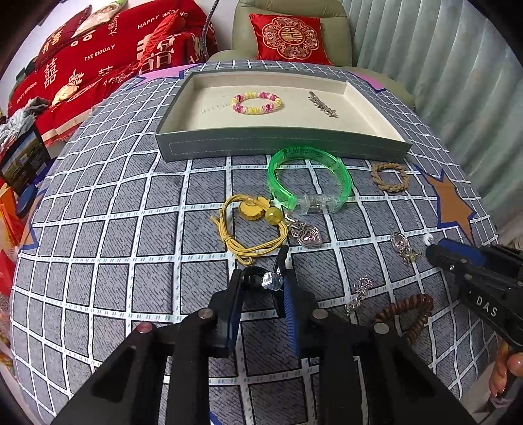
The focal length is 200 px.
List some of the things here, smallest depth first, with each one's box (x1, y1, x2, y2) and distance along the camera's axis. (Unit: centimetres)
- brown spiral hair tie: [375, 294, 433, 346]; 10.6 cm
- silver hair clip: [345, 275, 375, 316]; 13.2 cm
- silver hair clip: [285, 214, 323, 248]; 14.7 cm
- yellow hair tie: [211, 195, 288, 266]; 14.8 cm
- silver hair clip: [391, 231, 422, 264]; 15.0 cm
- green plastic bracelet: [267, 146, 352, 215]; 15.2 cm
- tan braided hair tie: [371, 163, 409, 193]; 19.5 cm
- pink yellow beaded bracelet: [231, 92, 282, 115]; 23.9 cm
- gray box tray: [156, 69, 411, 162]; 25.0 cm
- silver hair clip: [308, 91, 338, 118]; 28.1 cm

